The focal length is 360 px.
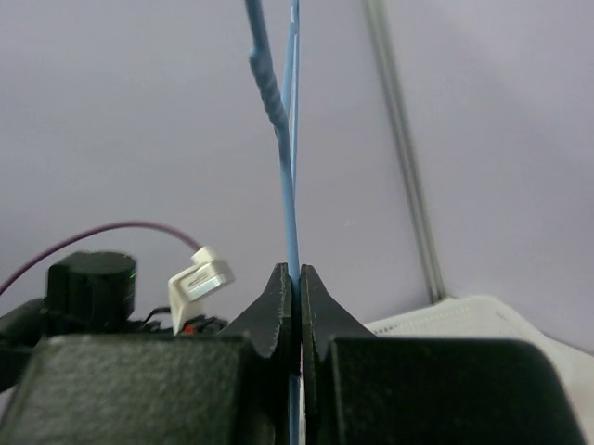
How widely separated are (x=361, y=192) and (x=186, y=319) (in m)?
0.60

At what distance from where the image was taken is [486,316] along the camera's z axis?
70.2 cm

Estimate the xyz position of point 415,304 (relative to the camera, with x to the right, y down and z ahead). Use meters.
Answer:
(0.303, 0.207, 0.960)

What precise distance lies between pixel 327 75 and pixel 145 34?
1.174 ft

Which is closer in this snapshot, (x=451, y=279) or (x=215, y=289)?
(x=215, y=289)

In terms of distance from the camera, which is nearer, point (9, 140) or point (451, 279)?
point (9, 140)

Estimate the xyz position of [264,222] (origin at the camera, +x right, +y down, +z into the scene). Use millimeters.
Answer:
(-75, -9, 764)

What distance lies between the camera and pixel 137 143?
2.132 feet

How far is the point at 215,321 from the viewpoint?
36.4cm

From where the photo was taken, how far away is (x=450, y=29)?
2.123ft

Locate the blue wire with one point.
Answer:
(288, 213)

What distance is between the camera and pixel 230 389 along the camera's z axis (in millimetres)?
32

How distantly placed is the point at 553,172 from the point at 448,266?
1.222 feet

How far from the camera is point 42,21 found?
1.879 feet

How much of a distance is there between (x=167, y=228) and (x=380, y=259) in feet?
1.64

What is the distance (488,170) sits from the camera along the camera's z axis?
2.247 feet

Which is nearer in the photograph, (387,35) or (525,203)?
(525,203)

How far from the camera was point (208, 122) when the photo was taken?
0.69 m
